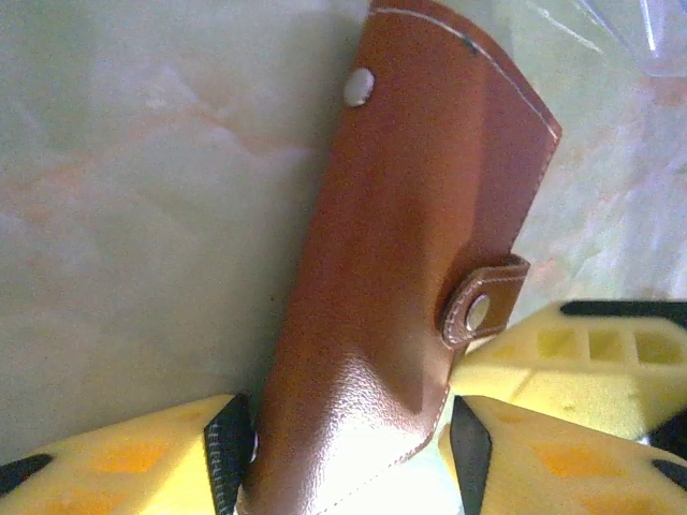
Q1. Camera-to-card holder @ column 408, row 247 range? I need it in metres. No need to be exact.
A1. About 0.08 meters

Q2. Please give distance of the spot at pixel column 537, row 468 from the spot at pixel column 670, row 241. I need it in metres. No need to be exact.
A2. About 0.30 meters

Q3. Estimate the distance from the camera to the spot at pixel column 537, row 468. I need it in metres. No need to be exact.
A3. About 0.06 meters

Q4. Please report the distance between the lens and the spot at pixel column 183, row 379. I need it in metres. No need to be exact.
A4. About 0.08 meters

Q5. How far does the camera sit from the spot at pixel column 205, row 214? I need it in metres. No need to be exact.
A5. About 0.08 meters

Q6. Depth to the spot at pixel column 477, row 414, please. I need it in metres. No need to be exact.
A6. About 0.08 meters

